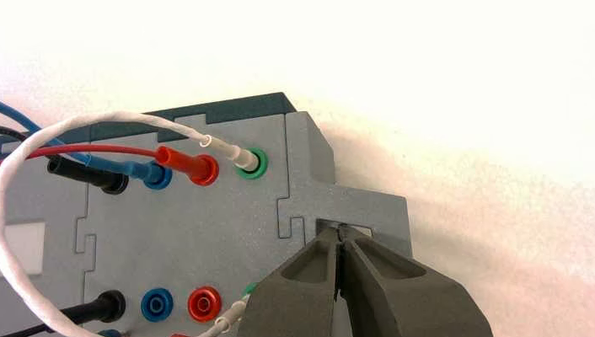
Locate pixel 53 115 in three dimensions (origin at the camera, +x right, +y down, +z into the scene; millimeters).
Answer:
(-202, -44, 308)

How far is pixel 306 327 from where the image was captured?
0.230ft

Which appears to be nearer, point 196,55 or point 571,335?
point 571,335

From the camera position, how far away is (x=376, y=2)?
0.824 feet

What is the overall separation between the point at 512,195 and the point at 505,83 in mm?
71

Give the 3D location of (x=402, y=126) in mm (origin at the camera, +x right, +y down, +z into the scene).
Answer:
(69, -27, 231)

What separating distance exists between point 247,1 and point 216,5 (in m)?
0.03

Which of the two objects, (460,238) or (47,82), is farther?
(47,82)

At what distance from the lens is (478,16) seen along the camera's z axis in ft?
0.76

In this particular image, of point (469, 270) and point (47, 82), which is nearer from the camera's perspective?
point (469, 270)

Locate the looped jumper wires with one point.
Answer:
(2,250)

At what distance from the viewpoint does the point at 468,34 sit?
230 mm

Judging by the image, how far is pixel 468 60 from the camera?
8.95 inches

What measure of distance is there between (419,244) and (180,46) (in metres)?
0.23

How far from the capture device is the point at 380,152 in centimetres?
23.2

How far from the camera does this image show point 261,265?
0.15 m

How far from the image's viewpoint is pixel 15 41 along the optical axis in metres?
0.33

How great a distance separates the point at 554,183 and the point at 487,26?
0.11m
